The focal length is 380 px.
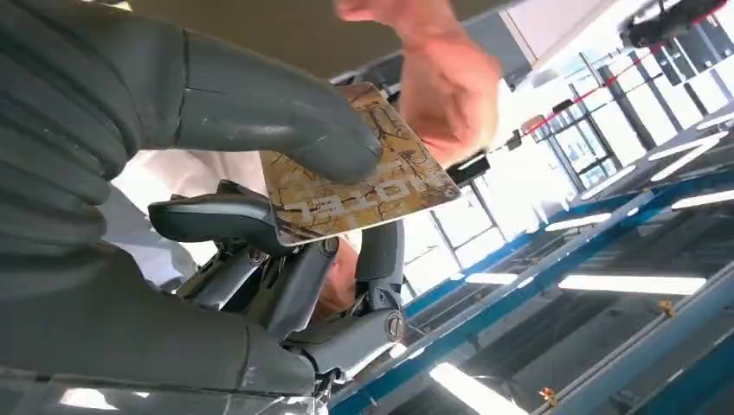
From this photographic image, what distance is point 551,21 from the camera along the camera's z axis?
57.2cm

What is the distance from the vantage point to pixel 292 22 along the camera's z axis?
32.7cm

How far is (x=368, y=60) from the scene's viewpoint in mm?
306

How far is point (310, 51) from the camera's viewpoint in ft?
1.025

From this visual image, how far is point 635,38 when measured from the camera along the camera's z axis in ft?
2.073

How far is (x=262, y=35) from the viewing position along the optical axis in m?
0.320

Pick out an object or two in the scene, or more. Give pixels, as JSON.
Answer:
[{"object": "card", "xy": [363, 185]}]
